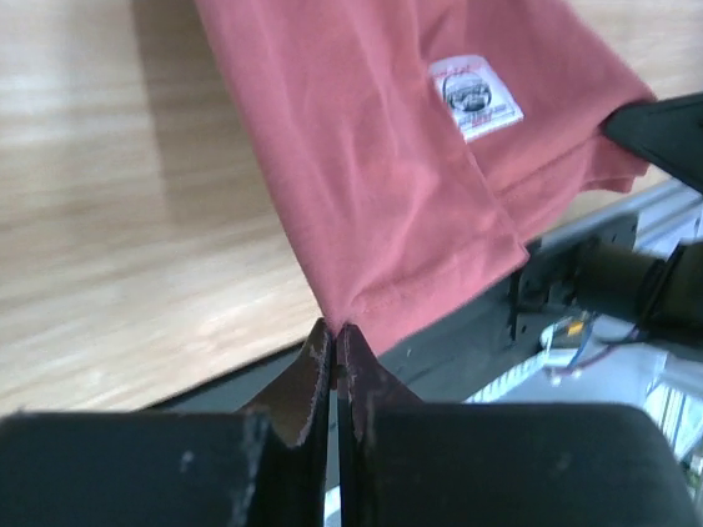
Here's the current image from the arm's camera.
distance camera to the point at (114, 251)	7.4 inches
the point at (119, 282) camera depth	7.6 inches
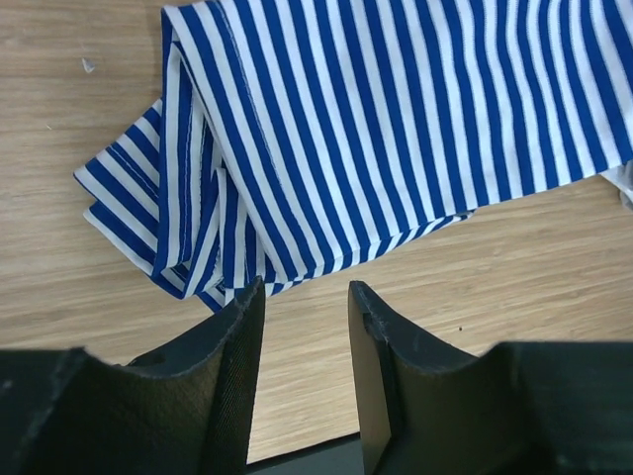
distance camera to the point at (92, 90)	5.8 inches
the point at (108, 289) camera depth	6.7 inches
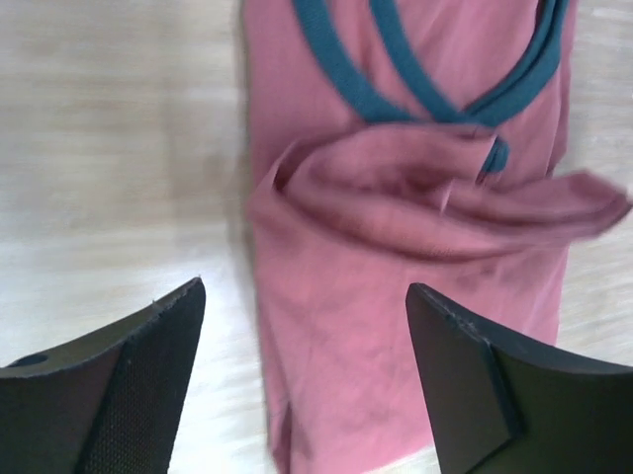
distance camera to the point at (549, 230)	8.9 inches
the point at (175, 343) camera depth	4.5 inches
